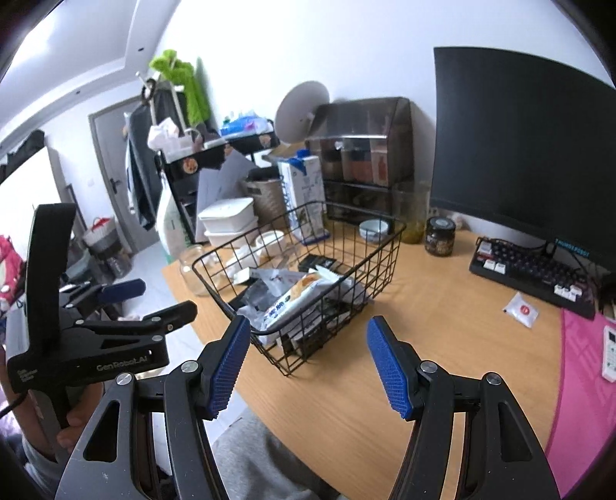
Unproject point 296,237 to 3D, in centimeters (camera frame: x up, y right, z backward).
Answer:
(5.4, -2.5, -58.1)

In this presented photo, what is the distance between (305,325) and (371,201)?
36.9cm

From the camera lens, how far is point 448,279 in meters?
0.375

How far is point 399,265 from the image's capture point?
17.26 inches

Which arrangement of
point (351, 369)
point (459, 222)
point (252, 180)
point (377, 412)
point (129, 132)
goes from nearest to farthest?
point (377, 412)
point (351, 369)
point (459, 222)
point (252, 180)
point (129, 132)

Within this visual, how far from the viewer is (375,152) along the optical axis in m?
0.455

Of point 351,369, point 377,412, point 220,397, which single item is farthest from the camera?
point 351,369

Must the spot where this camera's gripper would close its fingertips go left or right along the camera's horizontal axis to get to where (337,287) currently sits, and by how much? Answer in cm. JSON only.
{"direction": "right", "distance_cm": 3.6}

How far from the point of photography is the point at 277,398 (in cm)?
25.5

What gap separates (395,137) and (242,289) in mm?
453

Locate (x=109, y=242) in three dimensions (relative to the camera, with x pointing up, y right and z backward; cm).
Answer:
(20.2, -240.2, -214.8)

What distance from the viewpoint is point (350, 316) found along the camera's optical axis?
1.135 feet

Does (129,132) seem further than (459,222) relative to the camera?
Yes

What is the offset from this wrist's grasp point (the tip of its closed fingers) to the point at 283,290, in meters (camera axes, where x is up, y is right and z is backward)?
(-0.004, -0.031, -0.171)

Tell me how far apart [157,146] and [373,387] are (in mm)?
799

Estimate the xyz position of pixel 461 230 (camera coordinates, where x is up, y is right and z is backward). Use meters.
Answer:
(0.073, 0.388, -0.506)

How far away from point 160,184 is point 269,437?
4.431ft

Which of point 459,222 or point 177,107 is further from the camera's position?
point 177,107

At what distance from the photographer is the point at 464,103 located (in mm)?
260

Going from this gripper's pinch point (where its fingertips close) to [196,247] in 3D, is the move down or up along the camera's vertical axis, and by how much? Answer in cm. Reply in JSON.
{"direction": "up", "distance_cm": 6.2}

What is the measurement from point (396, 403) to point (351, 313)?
0.278 meters

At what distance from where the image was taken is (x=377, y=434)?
0.196 m

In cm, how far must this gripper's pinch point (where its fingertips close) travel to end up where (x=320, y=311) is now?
15.1

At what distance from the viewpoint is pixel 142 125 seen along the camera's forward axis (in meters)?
0.959

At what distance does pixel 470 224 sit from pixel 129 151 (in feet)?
5.573

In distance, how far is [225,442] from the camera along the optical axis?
28.5 centimetres

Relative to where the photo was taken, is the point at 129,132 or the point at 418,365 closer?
the point at 418,365
